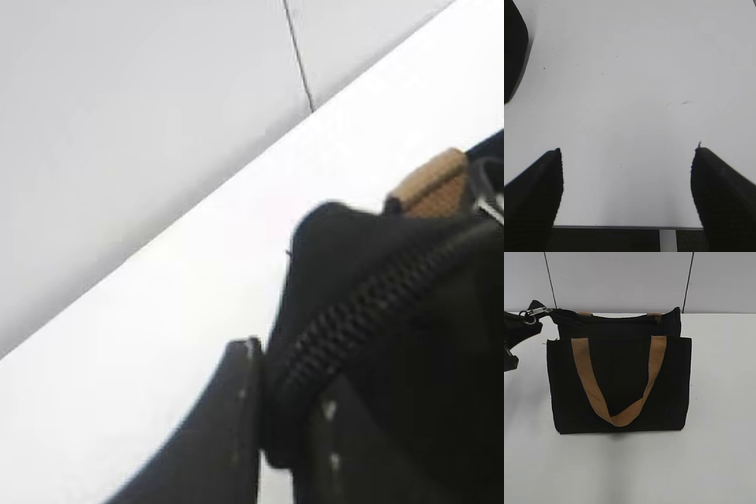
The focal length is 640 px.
Need the closer of the spot at (303, 119) and the spot at (102, 102) to the camera.
=> The spot at (102, 102)
What distance separates the spot at (122, 105) from the camera? Round it. Say it as you would aloud.
=> Forty-five centimetres
Depth estimate for the spot at (217, 214), please. Round it. Say it as you would aloud.
=> Forty-nine centimetres
Along the viewing direction, how far away is the spot at (89, 96)? Round it. Say it as you would aloud.
=> Forty-three centimetres
Measure the spot at (122, 105) to the spot at (401, 151), straight line. Round it. Say it as you would aloud.
=> Twenty centimetres
Quick one: depth of the spot at (128, 305)? Round it. Say it as you would aloud.
=> Forty-four centimetres
